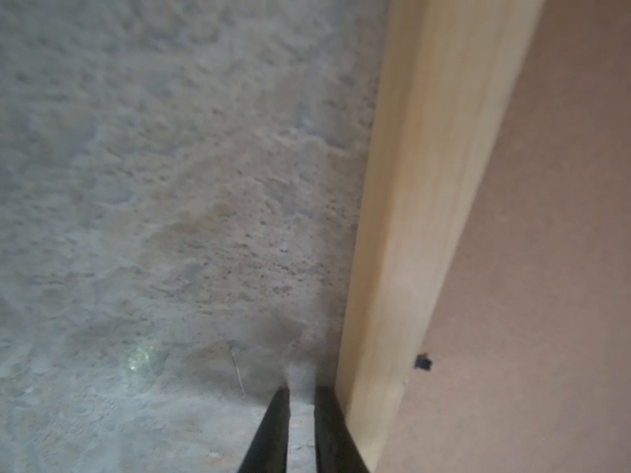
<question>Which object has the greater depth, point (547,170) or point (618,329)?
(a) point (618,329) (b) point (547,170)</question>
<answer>(a) point (618,329)</answer>
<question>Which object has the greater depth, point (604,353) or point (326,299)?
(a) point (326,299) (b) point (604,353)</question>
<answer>(b) point (604,353)</answer>
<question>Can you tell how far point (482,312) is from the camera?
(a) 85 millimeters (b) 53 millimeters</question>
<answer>(a) 85 millimeters</answer>
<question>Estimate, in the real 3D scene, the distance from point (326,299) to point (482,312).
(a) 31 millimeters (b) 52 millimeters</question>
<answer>(b) 52 millimeters</answer>
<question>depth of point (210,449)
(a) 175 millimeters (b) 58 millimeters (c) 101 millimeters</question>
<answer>(c) 101 millimeters</answer>
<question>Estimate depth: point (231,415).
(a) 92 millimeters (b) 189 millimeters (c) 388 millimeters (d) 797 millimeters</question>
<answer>(a) 92 millimeters</answer>
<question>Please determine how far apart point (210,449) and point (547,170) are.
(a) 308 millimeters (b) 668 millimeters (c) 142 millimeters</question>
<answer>(c) 142 millimeters</answer>
